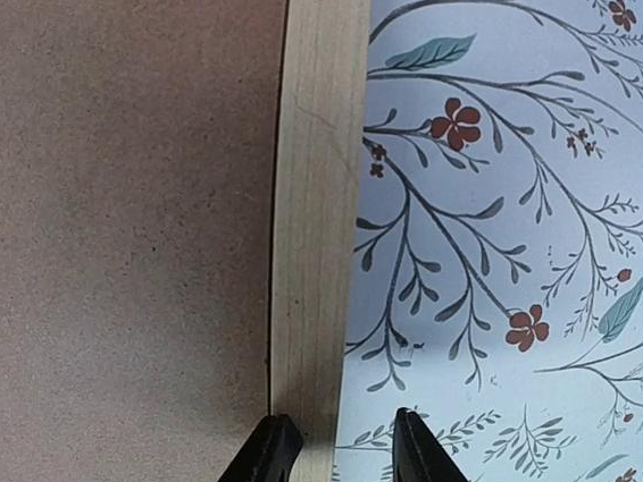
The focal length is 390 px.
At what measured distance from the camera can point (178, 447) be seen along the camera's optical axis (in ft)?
0.342

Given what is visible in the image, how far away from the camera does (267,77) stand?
0.271 feet

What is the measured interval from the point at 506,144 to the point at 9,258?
0.152 meters

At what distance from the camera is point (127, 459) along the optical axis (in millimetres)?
105

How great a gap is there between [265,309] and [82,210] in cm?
5.4

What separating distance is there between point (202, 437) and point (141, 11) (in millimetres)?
119

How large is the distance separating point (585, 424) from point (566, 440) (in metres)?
0.012

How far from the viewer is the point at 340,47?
77 millimetres

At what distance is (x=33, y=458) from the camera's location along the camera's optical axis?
0.104 metres

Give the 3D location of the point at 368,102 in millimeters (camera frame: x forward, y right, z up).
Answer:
(103, 13, 39)

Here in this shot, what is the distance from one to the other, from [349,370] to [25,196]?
0.364 feet

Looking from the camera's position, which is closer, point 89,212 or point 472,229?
point 89,212

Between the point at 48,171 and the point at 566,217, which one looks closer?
the point at 48,171

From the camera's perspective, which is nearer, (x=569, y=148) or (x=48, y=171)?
(x=48, y=171)

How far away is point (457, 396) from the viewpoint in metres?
0.127

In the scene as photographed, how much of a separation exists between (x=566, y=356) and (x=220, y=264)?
0.131 metres

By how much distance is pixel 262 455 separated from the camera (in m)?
0.074

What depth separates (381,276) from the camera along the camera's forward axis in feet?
0.376

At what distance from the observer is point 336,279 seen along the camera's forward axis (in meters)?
0.091

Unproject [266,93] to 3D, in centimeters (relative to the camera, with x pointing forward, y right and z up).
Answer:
(8.3, -1.3, 3.4)

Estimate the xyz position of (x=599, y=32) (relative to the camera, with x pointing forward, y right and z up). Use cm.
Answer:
(9.9, 9.9, 7.5)
